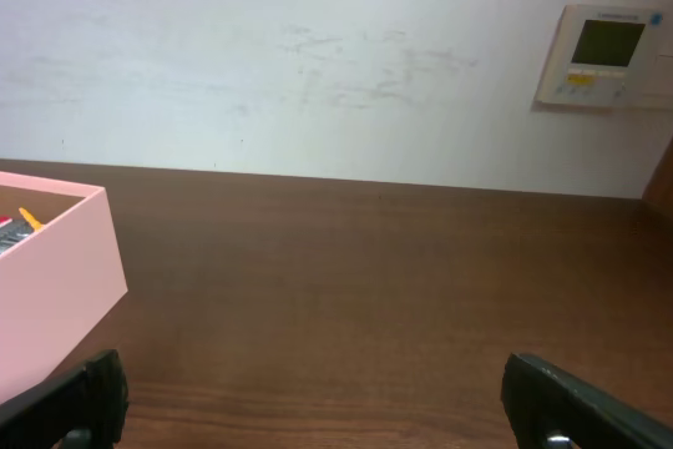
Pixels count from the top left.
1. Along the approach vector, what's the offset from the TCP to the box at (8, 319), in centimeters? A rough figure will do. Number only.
12
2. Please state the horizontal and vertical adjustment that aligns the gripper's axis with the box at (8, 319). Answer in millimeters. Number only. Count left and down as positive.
[188, 82]
